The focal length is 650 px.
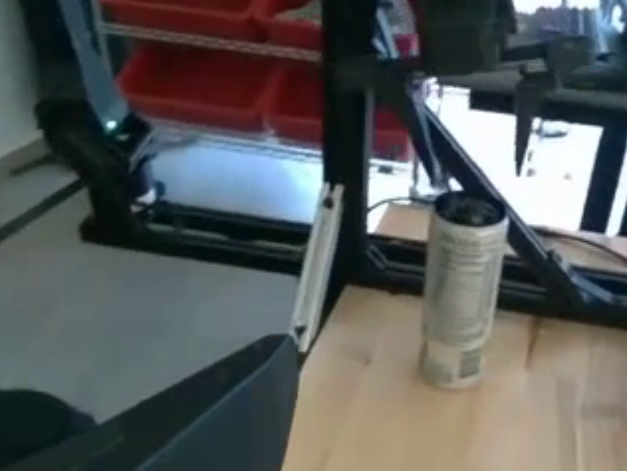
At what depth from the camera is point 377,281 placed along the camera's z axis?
2.096ft

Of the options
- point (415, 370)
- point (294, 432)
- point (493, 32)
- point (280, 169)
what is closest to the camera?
point (493, 32)

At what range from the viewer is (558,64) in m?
0.416

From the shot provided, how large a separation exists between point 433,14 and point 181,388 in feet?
1.244

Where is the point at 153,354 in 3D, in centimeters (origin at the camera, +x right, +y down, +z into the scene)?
(-42.2, 32.8, 189.0)

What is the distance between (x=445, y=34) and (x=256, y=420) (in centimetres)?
37.1

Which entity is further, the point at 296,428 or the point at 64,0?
the point at 64,0

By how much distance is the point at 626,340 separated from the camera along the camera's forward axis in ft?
1.816

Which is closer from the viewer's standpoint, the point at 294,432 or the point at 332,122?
the point at 294,432

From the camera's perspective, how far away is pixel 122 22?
2.514 m

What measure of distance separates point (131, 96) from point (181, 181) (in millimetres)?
362

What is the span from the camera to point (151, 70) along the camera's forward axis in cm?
266.8

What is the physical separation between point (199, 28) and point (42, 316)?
111.5 cm

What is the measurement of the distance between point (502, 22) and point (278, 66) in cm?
218.8

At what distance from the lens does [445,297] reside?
1.537 feet

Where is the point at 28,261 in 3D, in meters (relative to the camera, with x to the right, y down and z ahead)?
(-0.900, 0.086, 2.329)

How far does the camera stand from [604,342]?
0.552 m

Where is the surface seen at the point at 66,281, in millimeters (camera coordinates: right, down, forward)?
(-751, 145, 2219)

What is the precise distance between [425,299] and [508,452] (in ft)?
0.425

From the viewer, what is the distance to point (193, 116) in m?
2.646

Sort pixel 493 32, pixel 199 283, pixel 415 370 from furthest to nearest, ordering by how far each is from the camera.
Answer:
pixel 199 283
pixel 415 370
pixel 493 32

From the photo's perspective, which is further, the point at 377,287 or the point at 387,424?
the point at 377,287

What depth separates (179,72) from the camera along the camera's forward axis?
2.655 metres
